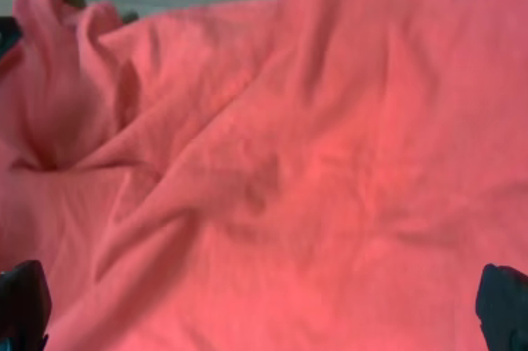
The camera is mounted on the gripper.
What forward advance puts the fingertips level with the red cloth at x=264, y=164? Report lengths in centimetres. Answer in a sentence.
Only counting the approach direction, the red cloth is forward of the fingertip plane by 18 cm.
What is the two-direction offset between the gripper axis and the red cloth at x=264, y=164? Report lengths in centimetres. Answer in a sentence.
To line the gripper up with the red cloth at x=264, y=164 in its own frame, it should move 1 cm to the left and 7 cm down.
